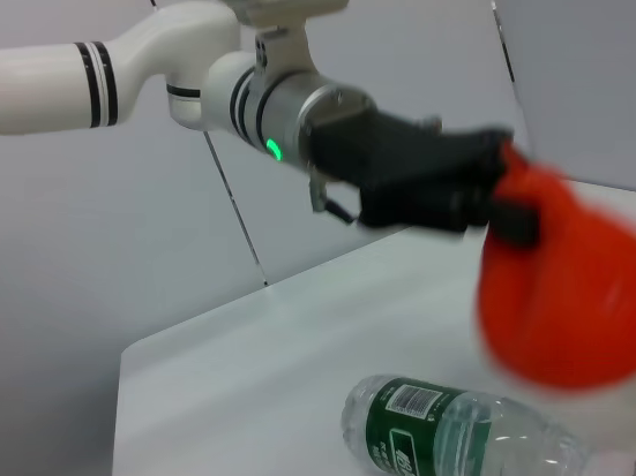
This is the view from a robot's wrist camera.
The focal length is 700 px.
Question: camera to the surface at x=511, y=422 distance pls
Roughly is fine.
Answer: 36 cm

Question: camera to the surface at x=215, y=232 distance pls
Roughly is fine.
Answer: 88 cm

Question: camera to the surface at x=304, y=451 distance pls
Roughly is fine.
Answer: 50 cm

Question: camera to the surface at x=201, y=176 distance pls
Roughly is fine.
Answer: 86 cm

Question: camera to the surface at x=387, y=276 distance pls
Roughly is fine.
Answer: 79 cm

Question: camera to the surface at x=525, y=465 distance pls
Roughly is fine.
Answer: 35 cm

